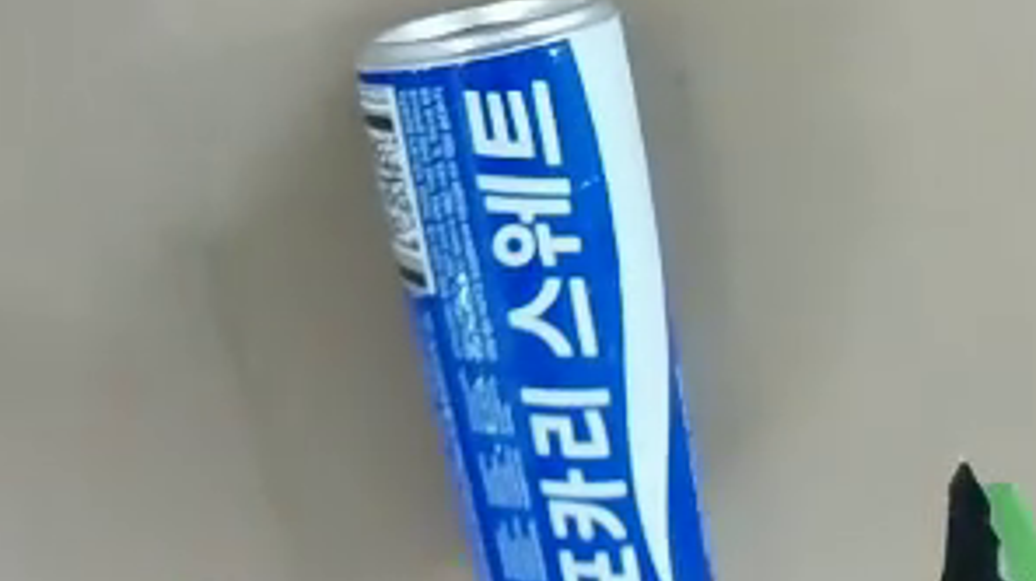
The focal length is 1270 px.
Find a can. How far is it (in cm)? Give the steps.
Location: (502, 106)
Edge pixels: (423, 356), (668, 312)
Apparent size = √((668 − 423)² + (356 − 312)²) = 249 px
Actual size ≈ 4.7 cm
Depth = focal length × actual size / apparent size = 1270 × 4.7 / 249 = 24.0 cm
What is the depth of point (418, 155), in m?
0.226
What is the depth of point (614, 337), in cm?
23.3
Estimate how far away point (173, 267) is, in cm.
26.8
